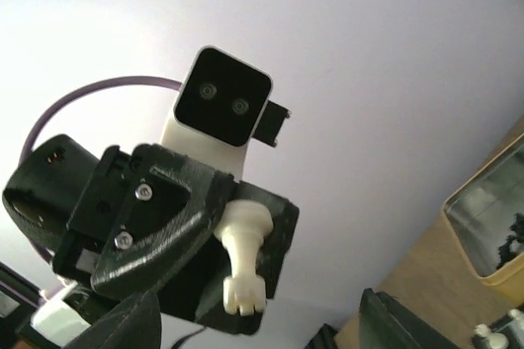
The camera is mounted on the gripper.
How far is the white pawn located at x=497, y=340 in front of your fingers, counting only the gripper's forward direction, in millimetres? Around 211mm.
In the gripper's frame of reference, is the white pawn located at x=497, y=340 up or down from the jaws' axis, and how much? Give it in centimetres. 24.4cm down.
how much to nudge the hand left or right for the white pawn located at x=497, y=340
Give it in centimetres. 24.4cm to the right.
